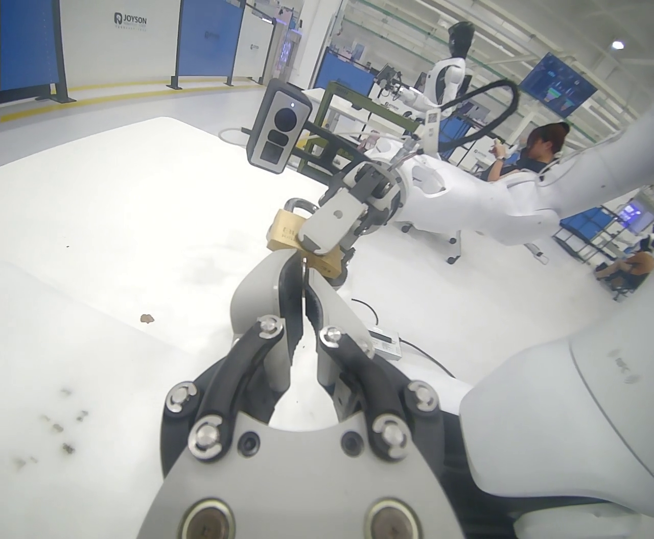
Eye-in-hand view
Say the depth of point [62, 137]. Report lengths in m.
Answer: Its depth is about 1.393 meters.
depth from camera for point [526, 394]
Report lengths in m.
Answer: I'd estimate 0.287 meters.
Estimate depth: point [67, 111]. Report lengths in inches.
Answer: About 63.2 inches.
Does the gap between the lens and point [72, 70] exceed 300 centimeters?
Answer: no
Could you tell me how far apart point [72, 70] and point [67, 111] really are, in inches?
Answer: Somewhere around 15.9 inches.
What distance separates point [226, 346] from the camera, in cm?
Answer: Depth: 27.4 centimeters.
